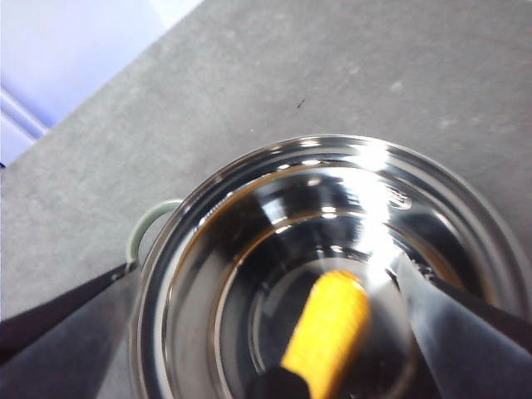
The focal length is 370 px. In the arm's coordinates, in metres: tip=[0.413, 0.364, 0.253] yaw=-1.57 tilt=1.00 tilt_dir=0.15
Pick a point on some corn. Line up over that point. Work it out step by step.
Corn: pixel (328, 332)
Spot straight below the gripper: (320, 357)
Error right in the image ≈ 0.007 m
Error up in the image ≈ 0.014 m
Image right, in the arm's axes = (cos(yaw), sin(yaw)) = (cos(-1.57), sin(-1.57)) = (0.001, -1.000)
Image up, in the arm's axes = (-sin(yaw), cos(yaw)) = (1.000, 0.001)
Move = error right × image right + error up × image up = 0.007 × (0.001, -1.000) + 0.014 × (1.000, 0.001) = (0.014, -0.007) m
New position = tip + move = (0.413, 0.364) + (0.014, -0.007) = (0.427, 0.357) m
Distance to move = √(0.014² + (-0.007)²) = 0.016 m
Lined up already (within 0.02 m)? 0.016 < 0.02, so yes
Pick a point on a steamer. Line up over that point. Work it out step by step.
Steamer: pixel (216, 248)
Spot straight below the gripper: (320, 357)
Error right in the image ≈ -0.076 m
Error up in the image ≈ 0.082 m
Image right, in the arm's axes = (cos(yaw), sin(yaw)) = (cos(-1.57), sin(-1.57)) = (0.001, -1.000)
Image up, in the arm's axes = (-sin(yaw), cos(yaw)) = (1.000, 0.001)
Move = error right × image right + error up × image up = -0.076 × (0.001, -1.000) + 0.082 × (1.000, 0.001) = (0.082, 0.076) m
New position = tip + move = (0.413, 0.364) + (0.082, 0.076) = (0.495, 0.440) m
Distance to move = √(0.082² + 0.076²) = 0.112 m
Lined up already (within 0.02 m)? 0.112 ≥ 0.02, so no
